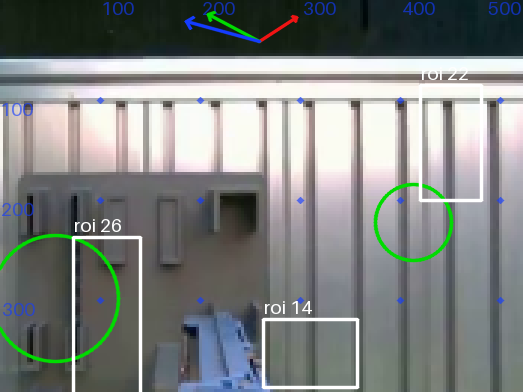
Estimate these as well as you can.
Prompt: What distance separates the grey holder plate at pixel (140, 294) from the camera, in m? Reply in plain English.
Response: 0.458 metres, roughly.

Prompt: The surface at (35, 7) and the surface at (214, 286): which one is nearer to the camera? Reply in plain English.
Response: The surface at (214, 286) is nearer the lens.

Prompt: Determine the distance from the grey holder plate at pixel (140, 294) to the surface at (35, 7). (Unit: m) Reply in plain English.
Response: Somewhere around 1.046 metres.

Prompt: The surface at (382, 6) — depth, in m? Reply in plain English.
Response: Somewhere near 1.367 metres.

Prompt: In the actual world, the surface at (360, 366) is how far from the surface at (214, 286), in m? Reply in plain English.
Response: My estimate is 0.143 metres.

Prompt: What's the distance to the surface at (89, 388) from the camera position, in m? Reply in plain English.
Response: Roughly 0.452 metres from the viewpoint.

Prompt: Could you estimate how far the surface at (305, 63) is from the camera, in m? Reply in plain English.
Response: Roughly 0.492 metres from the viewpoint.

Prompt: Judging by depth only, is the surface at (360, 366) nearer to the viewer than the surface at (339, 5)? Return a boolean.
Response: True

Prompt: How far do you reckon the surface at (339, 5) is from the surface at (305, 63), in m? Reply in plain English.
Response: Just about 0.933 metres.

